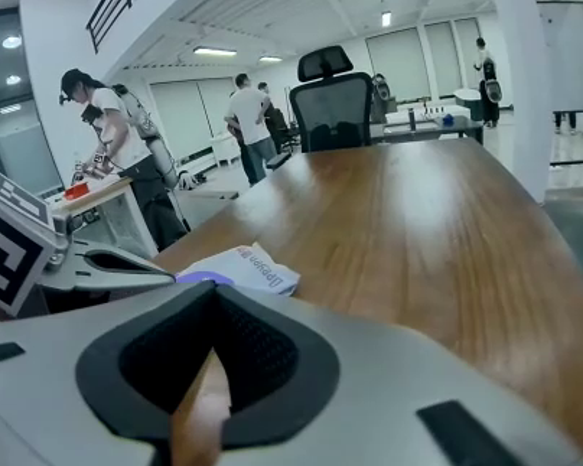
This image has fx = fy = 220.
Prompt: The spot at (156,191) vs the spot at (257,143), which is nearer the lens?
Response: Pretty sure it's the spot at (156,191).

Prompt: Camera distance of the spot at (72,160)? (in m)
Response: Maybe 2.4 m.

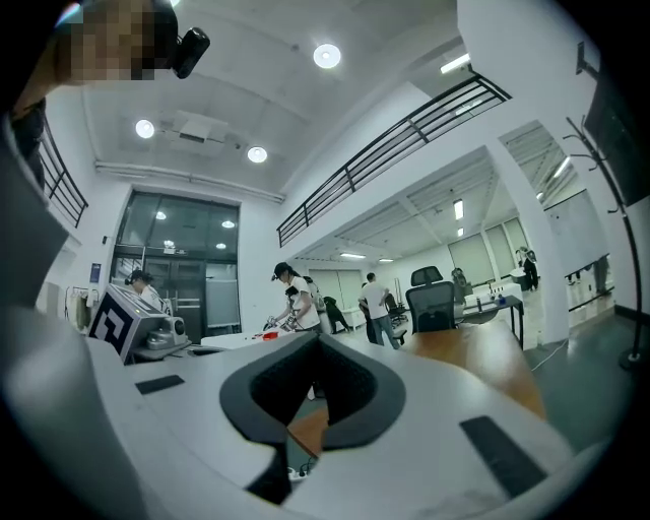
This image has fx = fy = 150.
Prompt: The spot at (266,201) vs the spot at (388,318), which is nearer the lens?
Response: Pretty sure it's the spot at (388,318).

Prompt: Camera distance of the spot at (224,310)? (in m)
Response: Maybe 3.8 m.

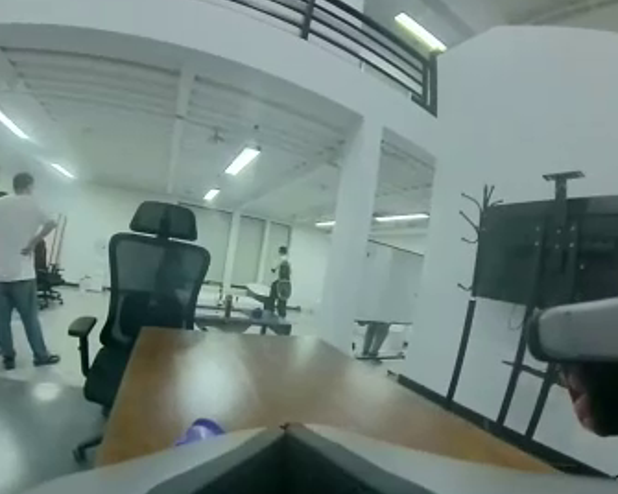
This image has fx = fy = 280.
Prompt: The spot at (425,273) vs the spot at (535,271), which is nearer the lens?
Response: Pretty sure it's the spot at (535,271).

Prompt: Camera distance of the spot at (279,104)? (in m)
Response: Maybe 2.8 m.

